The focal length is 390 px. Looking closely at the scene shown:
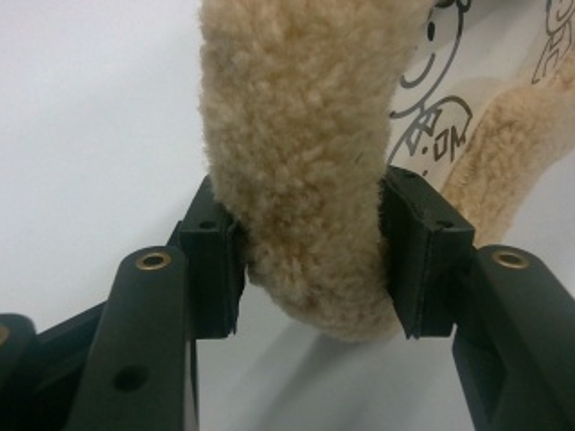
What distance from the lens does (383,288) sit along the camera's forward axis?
3.80 inches

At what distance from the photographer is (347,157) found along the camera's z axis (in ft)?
0.256

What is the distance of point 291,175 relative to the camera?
0.256ft

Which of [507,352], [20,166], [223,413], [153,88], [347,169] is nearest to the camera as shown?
[507,352]

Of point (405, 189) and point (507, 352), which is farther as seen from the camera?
point (405, 189)

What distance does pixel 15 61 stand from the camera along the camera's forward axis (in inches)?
8.85

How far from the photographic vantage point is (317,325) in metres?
0.097

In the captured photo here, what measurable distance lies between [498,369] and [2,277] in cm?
16.3

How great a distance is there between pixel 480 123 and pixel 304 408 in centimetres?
10.2

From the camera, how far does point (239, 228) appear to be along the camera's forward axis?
8.7 cm

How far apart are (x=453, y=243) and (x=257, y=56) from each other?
0.051m

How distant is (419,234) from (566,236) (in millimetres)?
104

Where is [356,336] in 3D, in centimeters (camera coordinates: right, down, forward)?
(1.8, 3.2, 10.1)

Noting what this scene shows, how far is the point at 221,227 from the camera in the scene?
7.9 centimetres

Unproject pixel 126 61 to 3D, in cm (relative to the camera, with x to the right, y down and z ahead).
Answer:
(-9.3, -8.9, 22.2)

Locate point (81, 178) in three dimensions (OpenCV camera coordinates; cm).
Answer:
(-9.1, -1.6, 17.1)

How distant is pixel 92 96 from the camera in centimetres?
20.5

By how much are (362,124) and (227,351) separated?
0.286ft

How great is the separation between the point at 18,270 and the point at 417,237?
5.73 inches

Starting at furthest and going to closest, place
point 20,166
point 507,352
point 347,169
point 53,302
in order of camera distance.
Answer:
point 20,166 → point 53,302 → point 347,169 → point 507,352

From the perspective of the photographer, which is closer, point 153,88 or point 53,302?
point 53,302

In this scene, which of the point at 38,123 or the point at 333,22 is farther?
the point at 38,123

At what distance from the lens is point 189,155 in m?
0.177
